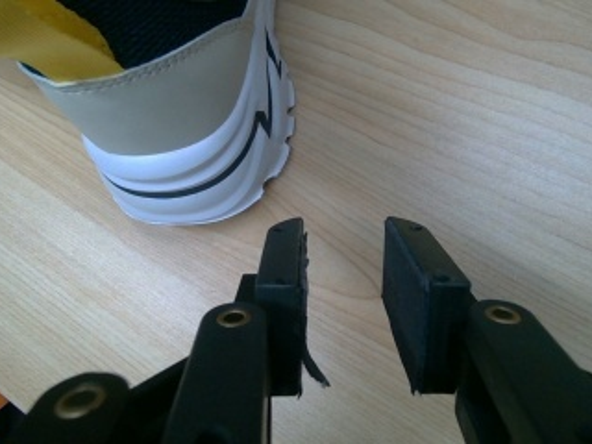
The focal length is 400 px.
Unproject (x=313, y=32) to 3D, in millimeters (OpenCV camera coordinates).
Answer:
(8, -86, 181)

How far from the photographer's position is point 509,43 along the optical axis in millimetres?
163

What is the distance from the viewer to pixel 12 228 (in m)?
0.192

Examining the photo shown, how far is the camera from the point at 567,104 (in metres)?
0.155

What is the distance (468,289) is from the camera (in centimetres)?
7.2

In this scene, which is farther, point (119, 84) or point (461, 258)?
point (461, 258)

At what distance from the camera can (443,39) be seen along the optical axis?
0.554 feet

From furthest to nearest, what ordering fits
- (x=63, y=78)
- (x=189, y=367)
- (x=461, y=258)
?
(x=461, y=258) → (x=63, y=78) → (x=189, y=367)

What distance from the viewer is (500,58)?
0.534ft

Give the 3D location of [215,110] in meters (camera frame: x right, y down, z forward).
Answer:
(-0.026, -0.036, 0.130)

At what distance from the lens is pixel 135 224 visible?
0.591 feet

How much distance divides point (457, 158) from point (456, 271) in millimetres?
97

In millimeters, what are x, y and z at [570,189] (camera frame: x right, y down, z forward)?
(105, -12, 149)

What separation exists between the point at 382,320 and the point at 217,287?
0.068 metres

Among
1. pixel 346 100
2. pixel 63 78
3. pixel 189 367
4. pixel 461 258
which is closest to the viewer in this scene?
pixel 189 367

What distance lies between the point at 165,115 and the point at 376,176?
85mm

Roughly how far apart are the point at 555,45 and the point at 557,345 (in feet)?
0.492

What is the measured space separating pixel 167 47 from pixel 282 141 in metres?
0.067

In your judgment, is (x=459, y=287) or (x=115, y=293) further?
(x=115, y=293)

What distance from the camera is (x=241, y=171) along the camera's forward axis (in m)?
0.149

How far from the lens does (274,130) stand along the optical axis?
159mm

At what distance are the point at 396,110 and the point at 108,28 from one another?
11.3 centimetres

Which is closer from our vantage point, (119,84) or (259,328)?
(259,328)
